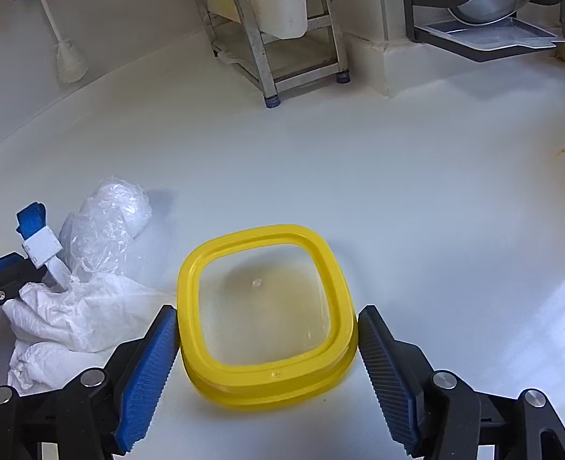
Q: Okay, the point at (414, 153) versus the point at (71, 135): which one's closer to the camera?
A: the point at (414, 153)
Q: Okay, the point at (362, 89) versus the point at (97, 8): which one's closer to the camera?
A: the point at (362, 89)
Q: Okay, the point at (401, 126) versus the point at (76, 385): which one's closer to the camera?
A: the point at (76, 385)
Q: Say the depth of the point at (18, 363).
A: 0.121 meters
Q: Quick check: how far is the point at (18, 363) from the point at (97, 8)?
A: 0.413 meters
